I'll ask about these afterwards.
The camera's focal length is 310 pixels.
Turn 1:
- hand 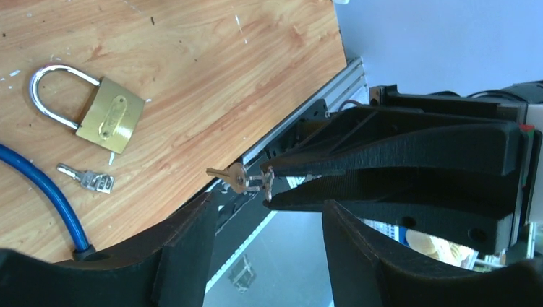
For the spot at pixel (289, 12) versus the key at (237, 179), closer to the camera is the key at (237, 179).
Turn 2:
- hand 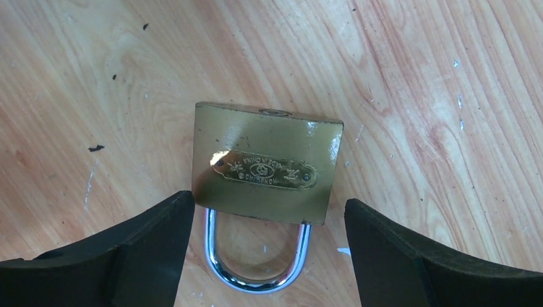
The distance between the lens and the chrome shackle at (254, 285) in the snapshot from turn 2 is 6.8 inches.
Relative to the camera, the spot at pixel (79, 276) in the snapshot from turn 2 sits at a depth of 2.4 inches.
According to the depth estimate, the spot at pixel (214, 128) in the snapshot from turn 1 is 17.5 inches from the camera.
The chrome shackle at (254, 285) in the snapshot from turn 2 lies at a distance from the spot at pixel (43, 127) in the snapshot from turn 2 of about 5.7 inches.
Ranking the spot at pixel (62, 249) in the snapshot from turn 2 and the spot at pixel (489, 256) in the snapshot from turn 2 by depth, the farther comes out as the spot at pixel (489, 256) in the snapshot from turn 2.
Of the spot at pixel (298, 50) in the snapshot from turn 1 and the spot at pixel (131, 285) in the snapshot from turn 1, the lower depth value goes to the spot at pixel (131, 285) in the snapshot from turn 1.
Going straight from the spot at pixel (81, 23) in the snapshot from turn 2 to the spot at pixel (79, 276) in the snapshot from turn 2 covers 5.3 inches.
